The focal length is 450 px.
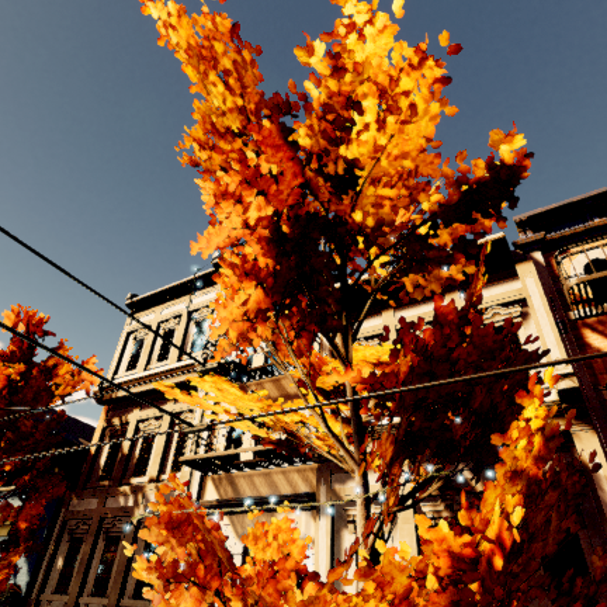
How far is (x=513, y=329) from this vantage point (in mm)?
4847

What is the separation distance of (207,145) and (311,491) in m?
7.87

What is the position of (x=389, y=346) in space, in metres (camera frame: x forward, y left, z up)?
(10.18, -1.88, -0.89)

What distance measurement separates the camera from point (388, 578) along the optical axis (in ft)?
12.4

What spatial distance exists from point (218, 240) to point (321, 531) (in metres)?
6.97

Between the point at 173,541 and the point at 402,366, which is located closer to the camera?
the point at 402,366

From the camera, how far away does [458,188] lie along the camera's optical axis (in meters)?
5.55

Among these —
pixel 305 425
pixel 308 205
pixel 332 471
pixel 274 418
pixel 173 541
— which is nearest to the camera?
pixel 173 541

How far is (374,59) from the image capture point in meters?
5.02

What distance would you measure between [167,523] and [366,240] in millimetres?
4083

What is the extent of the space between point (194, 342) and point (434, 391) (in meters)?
11.8

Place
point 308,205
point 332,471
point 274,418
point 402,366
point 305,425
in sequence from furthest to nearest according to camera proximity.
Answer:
point 305,425 → point 332,471 → point 274,418 → point 308,205 → point 402,366

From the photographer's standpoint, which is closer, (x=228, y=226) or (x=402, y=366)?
(x=402, y=366)

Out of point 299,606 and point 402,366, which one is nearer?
point 299,606

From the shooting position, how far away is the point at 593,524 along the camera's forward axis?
7.62 metres

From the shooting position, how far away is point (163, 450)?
13814mm

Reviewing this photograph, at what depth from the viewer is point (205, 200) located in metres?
5.87

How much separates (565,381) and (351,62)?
20.6 feet

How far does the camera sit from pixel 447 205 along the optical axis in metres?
5.67

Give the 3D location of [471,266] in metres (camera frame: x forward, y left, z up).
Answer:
(6.18, -2.25, 0.54)

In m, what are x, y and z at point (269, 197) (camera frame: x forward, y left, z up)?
(5.27, 0.42, 1.29)

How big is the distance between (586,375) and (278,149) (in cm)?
722

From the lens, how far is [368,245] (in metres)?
6.07
